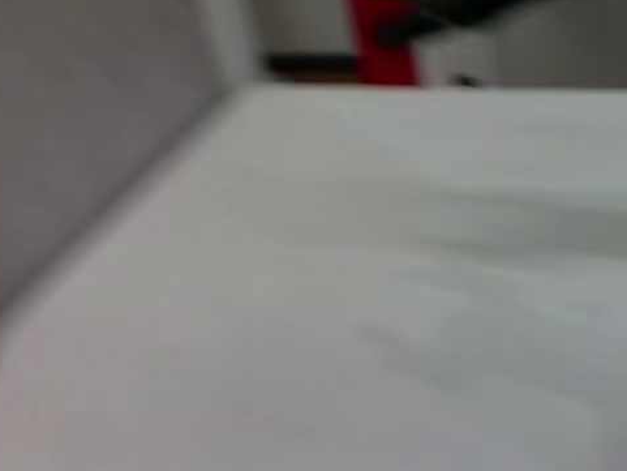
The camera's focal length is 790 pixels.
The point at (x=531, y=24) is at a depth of 1.136 m.
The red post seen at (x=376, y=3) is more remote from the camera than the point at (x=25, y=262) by 1.068 m.
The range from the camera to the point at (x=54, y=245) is 0.654 m.
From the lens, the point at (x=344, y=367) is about 0.501 m away.
